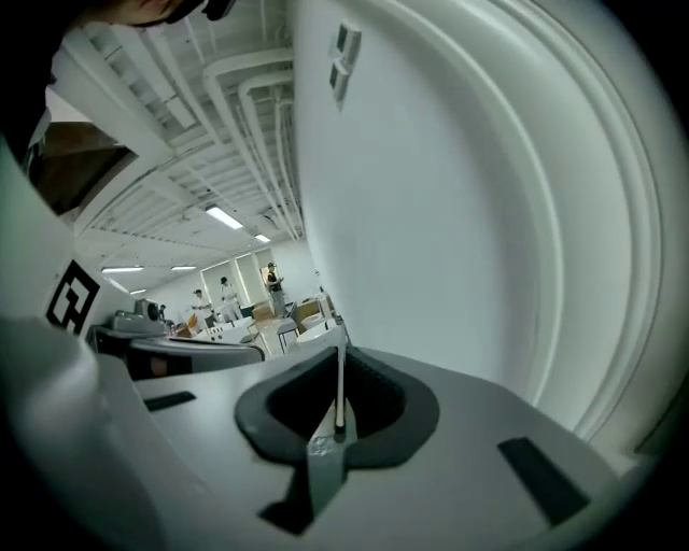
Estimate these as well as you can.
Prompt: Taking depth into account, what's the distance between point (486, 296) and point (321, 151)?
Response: 79.0 centimetres.

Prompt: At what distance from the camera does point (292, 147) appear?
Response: 146.9 centimetres.

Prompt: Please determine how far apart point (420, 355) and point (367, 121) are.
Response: 55.2 centimetres.

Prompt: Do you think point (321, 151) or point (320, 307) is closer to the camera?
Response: Point (321, 151).

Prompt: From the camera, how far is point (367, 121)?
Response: 26.1 centimetres.

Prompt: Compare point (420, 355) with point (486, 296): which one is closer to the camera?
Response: Point (486, 296).

